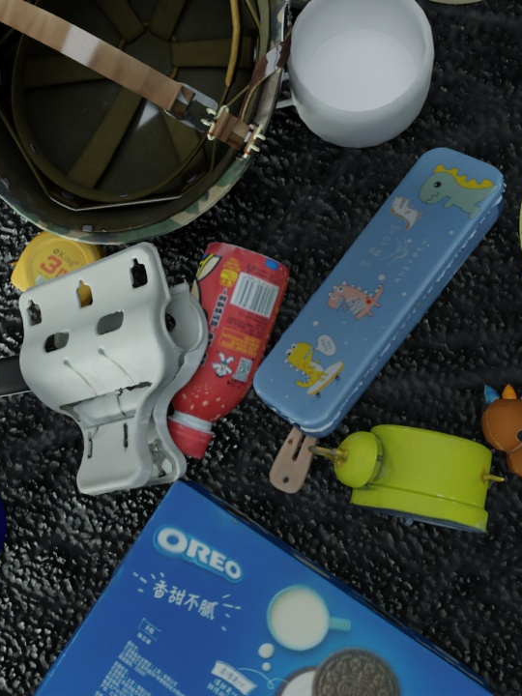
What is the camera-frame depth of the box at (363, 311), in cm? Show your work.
Edges: (482, 161), (283, 419)
Physical size parallel to the image plane ≈ 20.7 cm
Size in the image = √((482 − 283)² + (419 − 161)²) = 326 px
Focal length ≈ 890 px
Distance from the camera = focal length × physical size ÷ size in the image = 890 × 20.7 ÷ 326 = 56.5 cm
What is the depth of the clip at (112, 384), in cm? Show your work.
Edges: (120, 250), (118, 491)
Physical size parallel to the image plane ≈ 15.3 cm
Size in the image = √((120 − 118)² + (491 − 250)²) = 241 px
Distance from the camera = focal length × physical size ÷ size in the image = 890 × 15.3 ÷ 241 = 56.5 cm
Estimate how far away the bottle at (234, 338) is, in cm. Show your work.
Edges: (252, 250), (184, 455)
Physical size parallel to the image plane ≈ 14.2 cm
Size in the image = √((252 − 184)² + (455 − 250)²) = 216 px
Distance from the camera = focal length × physical size ÷ size in the image = 890 × 14.2 ÷ 216 = 58.5 cm
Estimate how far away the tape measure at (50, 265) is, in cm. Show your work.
Edges: (11, 283), (98, 246)
Physical size parallel to the image plane ≈ 6.6 cm
Size in the image = √((98 − 11)² + (283 − 246)²) = 95 px
Distance from the camera = focal length × physical size ÷ size in the image = 890 × 6.6 ÷ 95 = 61.8 cm
